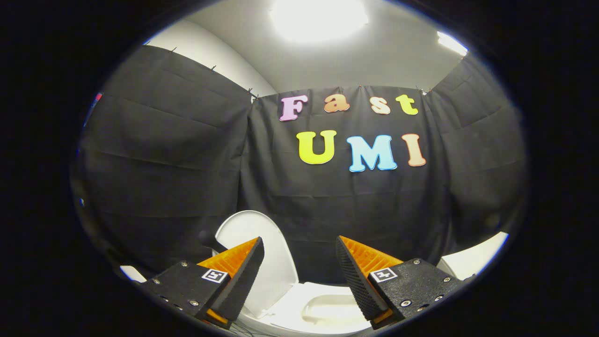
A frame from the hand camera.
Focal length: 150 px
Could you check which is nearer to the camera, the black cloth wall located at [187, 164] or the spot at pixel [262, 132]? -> black cloth wall located at [187, 164]
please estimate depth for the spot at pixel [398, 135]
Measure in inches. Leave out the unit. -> 42.1
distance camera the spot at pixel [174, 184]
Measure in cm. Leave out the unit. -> 68.8
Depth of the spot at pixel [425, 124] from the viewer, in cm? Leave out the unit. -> 103.2
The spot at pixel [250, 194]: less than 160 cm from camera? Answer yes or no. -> Yes
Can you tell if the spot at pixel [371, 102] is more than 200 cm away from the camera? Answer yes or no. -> No
